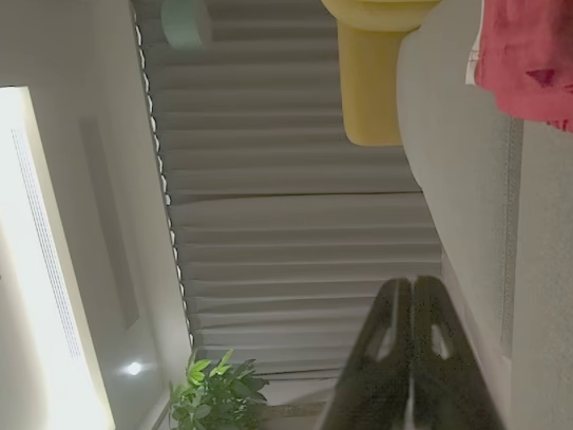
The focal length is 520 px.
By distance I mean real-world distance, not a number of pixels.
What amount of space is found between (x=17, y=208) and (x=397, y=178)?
7.871ft

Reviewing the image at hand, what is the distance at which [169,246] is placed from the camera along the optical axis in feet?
13.886

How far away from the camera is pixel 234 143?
13.304 feet

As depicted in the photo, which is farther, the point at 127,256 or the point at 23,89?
the point at 127,256

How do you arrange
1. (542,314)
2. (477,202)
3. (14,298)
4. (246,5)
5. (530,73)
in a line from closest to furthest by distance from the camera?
1. (530,73)
2. (542,314)
3. (477,202)
4. (14,298)
5. (246,5)

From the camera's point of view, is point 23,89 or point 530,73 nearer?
point 530,73

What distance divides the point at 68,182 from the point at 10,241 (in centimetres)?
74.3

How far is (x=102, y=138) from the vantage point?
12.954 ft

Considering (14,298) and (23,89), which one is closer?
(14,298)

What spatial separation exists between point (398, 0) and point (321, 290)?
120.15 inches

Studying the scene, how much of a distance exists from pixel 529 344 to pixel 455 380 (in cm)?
32.7

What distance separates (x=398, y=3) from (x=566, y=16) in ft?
5.282

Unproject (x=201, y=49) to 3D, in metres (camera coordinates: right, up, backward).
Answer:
(-0.522, 1.058, -3.619)

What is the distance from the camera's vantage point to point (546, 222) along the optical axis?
31.2 centimetres

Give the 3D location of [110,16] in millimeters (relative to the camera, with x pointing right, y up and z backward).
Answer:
(-1125, 1301, -3843)

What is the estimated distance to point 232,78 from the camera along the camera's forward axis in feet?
12.934

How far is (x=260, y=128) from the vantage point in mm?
4010

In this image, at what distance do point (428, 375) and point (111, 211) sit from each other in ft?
13.481

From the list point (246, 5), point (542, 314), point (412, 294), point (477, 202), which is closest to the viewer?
point (412, 294)

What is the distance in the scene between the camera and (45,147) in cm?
338.4

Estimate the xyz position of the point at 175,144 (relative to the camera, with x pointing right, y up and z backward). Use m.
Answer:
(-0.778, 0.508, -4.115)

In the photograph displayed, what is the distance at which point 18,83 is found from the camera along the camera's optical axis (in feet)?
10.456

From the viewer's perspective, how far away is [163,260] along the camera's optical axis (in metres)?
4.262
